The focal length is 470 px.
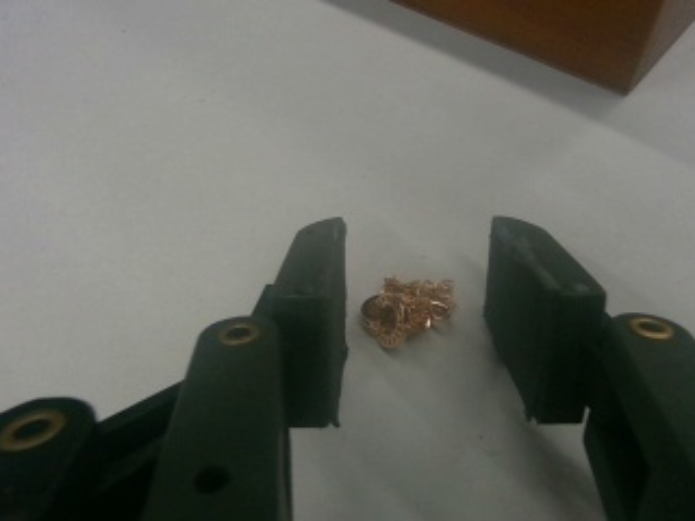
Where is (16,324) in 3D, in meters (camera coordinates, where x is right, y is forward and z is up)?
(-0.089, 0.134, -0.017)

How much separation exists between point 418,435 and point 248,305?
5.3 cm

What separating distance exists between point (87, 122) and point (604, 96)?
168mm

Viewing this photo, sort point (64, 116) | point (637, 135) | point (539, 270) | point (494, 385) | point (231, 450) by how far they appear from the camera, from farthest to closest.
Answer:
1. point (64, 116)
2. point (637, 135)
3. point (494, 385)
4. point (539, 270)
5. point (231, 450)

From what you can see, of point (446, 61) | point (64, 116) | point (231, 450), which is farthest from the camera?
point (64, 116)

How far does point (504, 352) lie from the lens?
9.1 cm

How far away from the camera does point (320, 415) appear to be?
7.7 cm

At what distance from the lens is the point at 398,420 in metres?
0.100

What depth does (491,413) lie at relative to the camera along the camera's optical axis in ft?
0.318

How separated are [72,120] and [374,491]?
0.159m

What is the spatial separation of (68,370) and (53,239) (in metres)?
0.044

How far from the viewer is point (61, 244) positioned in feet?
0.475

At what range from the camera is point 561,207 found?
0.382ft

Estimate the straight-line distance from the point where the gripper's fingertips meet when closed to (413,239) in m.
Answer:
0.015

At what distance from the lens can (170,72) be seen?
0.175m

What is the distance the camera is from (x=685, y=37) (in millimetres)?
135

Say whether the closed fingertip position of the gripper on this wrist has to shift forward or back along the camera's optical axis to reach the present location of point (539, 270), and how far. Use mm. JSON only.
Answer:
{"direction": "back", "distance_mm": 38}

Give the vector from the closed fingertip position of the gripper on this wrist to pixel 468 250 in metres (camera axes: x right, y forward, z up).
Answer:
(0.013, 0.005, 0.009)

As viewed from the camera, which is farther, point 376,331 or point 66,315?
point 66,315

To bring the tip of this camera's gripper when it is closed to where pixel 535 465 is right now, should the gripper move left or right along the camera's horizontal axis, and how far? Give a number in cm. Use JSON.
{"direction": "right", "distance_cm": 2.0}

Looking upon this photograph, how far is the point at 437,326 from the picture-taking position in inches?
4.27

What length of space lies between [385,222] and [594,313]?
66 mm

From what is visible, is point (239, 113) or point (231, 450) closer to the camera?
point (231, 450)

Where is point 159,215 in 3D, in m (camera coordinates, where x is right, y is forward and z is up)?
(-0.055, 0.142, 0.013)

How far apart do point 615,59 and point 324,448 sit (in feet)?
0.407

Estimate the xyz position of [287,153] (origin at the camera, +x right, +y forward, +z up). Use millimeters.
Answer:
(-18, 144, 32)
